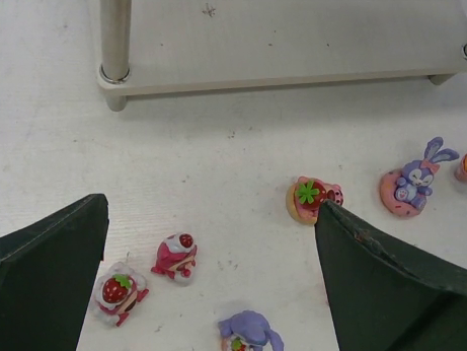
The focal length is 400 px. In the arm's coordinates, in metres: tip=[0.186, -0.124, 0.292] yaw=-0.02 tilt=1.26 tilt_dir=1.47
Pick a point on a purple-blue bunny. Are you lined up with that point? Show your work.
Purple-blue bunny: at (249, 324)
Spot straight below the gripper: (152, 270)
Offset right in the picture ≈ 0.087 m
Offset up in the picture ≈ -0.047 m
Picture right, in the arm's axes = (cos(yaw), sin(yaw)) = (cos(-0.02), sin(-0.02)) = (1.000, -0.020)
Picture up, in the arm's axes = (-sin(yaw), cos(yaw)) = (0.020, 1.000)
Move = offset right × picture right + offset up × picture up = 0.087 × (1.000, -0.020) + (-0.047) × (0.020, 1.000) = (0.086, -0.049) m
New position = tip + move = (0.186, -0.124) + (0.086, -0.049) = (0.272, -0.173) m
Distance to move = √(0.086² + (-0.049)²) = 0.099 m
Lined up (within 0.02 m)? 0.099 ≥ 0.02, so no
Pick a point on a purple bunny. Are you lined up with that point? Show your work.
Purple bunny: at (415, 179)
Spot straight below the gripper: (152, 270)
Offset right in the picture ≈ 0.297 m
Offset up in the picture ≈ 0.112 m
Picture right, in the arm's axes = (cos(yaw), sin(yaw)) = (cos(-0.02), sin(-0.02)) = (1.000, -0.020)
Picture up, in the arm's axes = (-sin(yaw), cos(yaw)) = (0.020, 1.000)
Move = offset right × picture right + offset up × picture up = 0.297 × (1.000, -0.020) + 0.112 × (0.020, 1.000) = (0.299, 0.106) m
New position = tip + move = (0.186, -0.124) + (0.299, 0.106) = (0.485, -0.018) m
Distance to move = √(0.299² + 0.106²) = 0.317 m
Lined up (within 0.02 m)? 0.317 ≥ 0.02, so no
